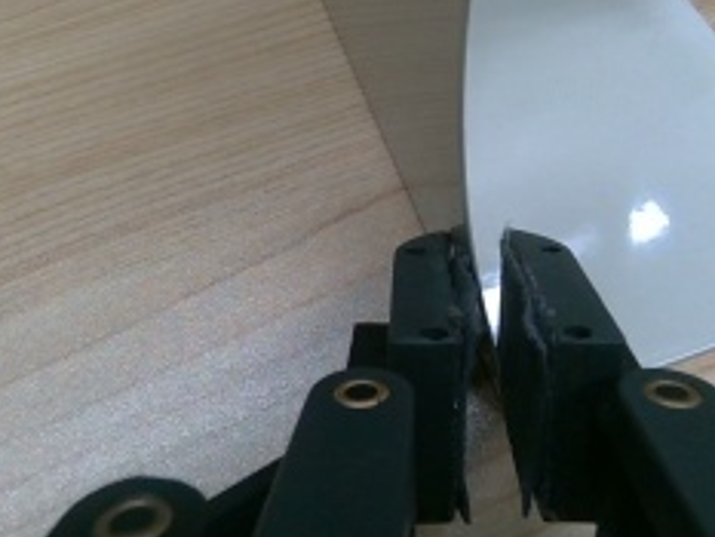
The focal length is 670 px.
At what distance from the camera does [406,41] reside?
0.097 metres

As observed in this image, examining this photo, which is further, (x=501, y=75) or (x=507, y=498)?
(x=501, y=75)

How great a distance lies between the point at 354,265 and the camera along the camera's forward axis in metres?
0.121

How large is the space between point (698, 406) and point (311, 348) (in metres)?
0.065

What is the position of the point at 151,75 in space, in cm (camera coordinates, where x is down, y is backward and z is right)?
(-4.2, -14.5, -4.4)

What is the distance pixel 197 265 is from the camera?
122 millimetres

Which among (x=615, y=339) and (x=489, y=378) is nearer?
(x=615, y=339)

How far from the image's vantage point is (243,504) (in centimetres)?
6.4

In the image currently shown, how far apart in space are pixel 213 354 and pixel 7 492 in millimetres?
35

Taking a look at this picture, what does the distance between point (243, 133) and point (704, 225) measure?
0.093 meters

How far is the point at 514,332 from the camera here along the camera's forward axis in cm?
8.5

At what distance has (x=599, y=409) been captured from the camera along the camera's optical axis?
0.231 feet

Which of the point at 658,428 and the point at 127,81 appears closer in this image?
the point at 658,428

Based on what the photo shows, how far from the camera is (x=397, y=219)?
0.126 m

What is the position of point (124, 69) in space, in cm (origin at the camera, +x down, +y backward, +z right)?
(-4.3, -14.6, -5.0)

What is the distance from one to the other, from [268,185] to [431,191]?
0.131ft

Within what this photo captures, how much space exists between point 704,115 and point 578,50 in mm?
32

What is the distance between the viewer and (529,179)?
13.0 centimetres

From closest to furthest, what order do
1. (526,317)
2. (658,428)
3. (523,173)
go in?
(658,428) < (526,317) < (523,173)

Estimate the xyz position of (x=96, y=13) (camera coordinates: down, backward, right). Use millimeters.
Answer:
(-58, -155, -59)

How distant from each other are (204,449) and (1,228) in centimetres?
5.8

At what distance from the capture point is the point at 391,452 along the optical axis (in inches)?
2.39

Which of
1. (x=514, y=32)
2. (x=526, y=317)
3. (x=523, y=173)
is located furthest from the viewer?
(x=514, y=32)
